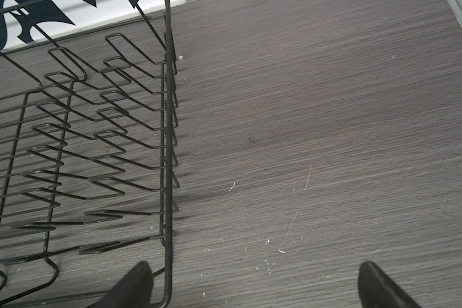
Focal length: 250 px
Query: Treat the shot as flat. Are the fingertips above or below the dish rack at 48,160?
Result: below
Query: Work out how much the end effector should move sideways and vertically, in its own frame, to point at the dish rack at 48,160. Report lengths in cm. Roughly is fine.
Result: 31 to the left; 11 down
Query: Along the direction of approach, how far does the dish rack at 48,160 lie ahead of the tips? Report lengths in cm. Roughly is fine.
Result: 24
